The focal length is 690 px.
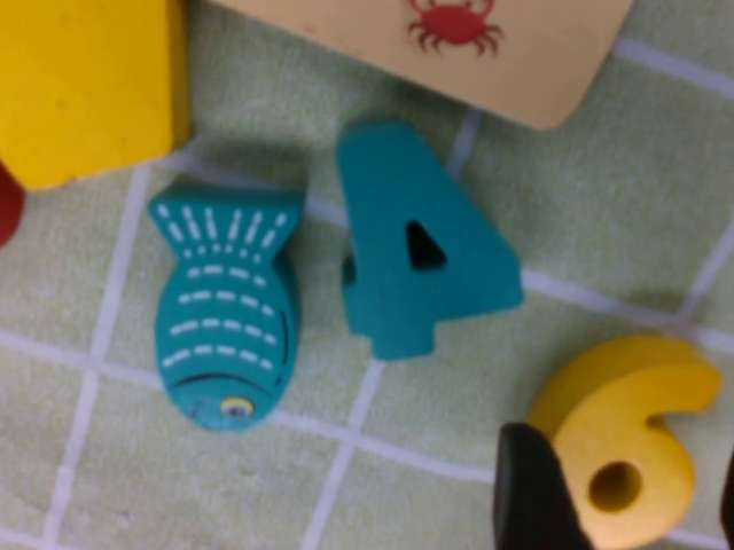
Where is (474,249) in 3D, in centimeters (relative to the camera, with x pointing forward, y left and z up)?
(12.4, -2.1, 0.6)

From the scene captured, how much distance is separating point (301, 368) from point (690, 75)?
0.300 ft

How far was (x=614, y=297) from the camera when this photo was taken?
0.447ft

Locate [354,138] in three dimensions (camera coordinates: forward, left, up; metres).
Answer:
(0.119, 0.001, 0.025)

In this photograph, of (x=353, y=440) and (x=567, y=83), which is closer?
(x=567, y=83)

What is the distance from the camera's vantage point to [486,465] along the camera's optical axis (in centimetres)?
15.1

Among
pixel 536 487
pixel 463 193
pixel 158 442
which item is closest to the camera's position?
pixel 536 487

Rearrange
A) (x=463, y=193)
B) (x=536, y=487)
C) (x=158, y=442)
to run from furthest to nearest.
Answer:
(x=158, y=442), (x=463, y=193), (x=536, y=487)

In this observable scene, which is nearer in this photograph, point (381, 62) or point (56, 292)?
point (381, 62)

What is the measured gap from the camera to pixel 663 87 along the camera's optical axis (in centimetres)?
12.4

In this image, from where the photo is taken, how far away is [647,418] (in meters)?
0.14

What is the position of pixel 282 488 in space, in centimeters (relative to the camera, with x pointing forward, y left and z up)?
(15.1, 1.6, -4.5)

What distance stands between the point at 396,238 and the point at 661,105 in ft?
0.17

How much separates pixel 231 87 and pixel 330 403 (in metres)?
0.07

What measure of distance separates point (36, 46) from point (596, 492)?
0.13 metres

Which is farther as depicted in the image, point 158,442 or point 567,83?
point 158,442

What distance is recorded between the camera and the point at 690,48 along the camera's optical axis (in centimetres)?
12.2

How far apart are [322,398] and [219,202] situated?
4.8cm

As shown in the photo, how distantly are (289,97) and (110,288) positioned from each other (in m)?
0.05

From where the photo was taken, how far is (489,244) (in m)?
0.12

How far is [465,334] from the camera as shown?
0.14m

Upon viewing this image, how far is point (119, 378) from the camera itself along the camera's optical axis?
0.466ft

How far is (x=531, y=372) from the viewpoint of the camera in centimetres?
14.3
